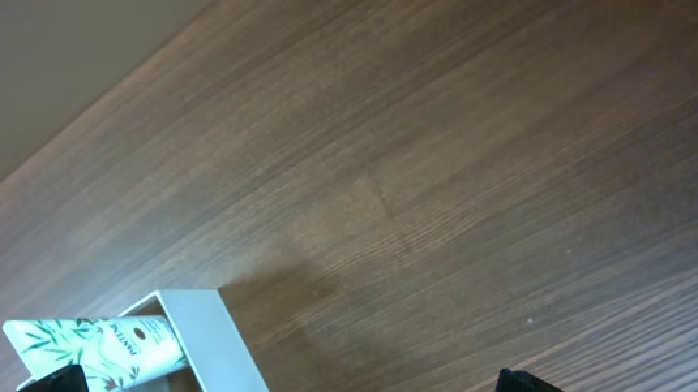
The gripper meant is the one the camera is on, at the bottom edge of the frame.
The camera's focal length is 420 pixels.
Is the white tube at 125,349 further left than the gripper is?
(A) Yes
(B) No
Answer:
A
If we only count the gripper's forward direction, how far is the white tube at 125,349 from the fingertips?
(A) 8.0 cm
(B) 82.5 cm
(C) 17.4 cm
(D) 37.9 cm
Answer:
C
